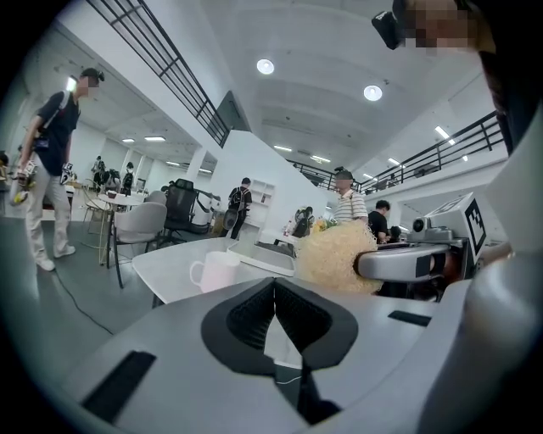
1. I'm checking: the spot at (154,188) further than 6 m from the camera? (Y/N)
N
2. is the spot at (179,183) more distant from the lens than the spot at (177,136)
(Y/N)
N
3. Tell me the distance between the camera and the spot at (305,155). Measure in meters.
The spot at (305,155) lies at roughly 5.7 m from the camera.
